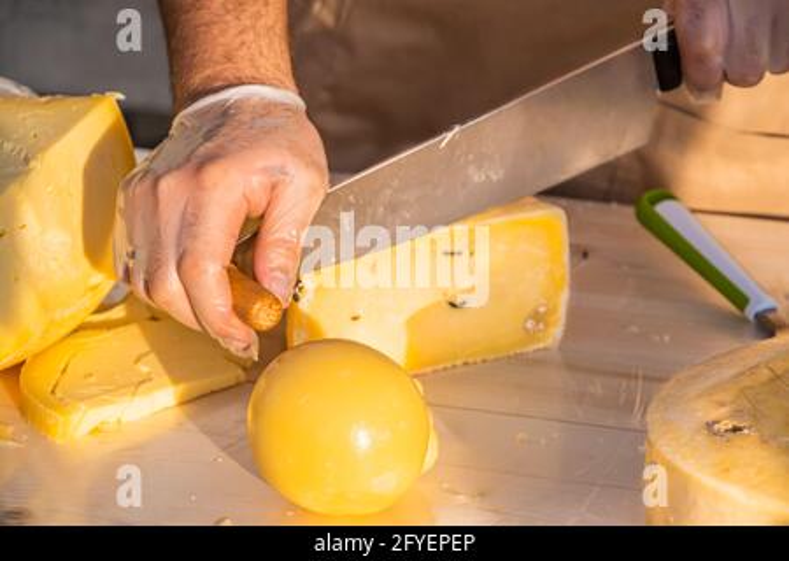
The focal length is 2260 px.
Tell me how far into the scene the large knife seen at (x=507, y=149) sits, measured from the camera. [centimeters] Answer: 126.0 cm
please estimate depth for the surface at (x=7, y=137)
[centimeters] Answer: 124.9 cm
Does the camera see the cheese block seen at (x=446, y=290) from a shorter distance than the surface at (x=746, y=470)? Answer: no
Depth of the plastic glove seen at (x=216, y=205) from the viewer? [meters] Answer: 1.148 m
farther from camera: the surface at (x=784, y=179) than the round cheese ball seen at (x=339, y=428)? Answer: yes
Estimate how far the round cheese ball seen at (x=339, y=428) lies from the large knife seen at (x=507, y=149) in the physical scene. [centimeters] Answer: 23.6 cm
